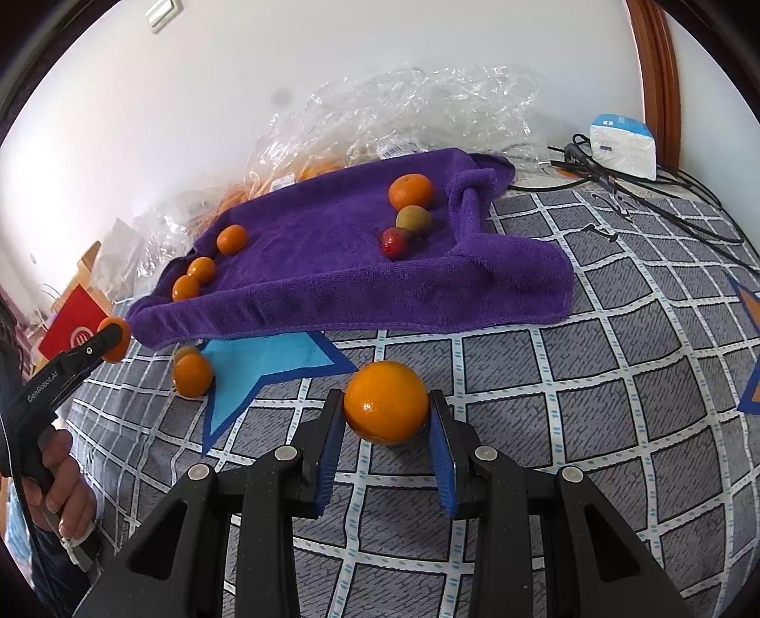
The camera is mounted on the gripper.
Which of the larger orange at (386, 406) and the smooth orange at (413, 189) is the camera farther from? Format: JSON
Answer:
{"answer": "smooth orange"}
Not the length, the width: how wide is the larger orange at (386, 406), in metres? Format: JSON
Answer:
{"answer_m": 0.032}
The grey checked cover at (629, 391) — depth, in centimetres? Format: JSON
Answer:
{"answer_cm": 9.8}
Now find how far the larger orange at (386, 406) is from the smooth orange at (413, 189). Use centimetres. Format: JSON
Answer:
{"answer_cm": 19.5}
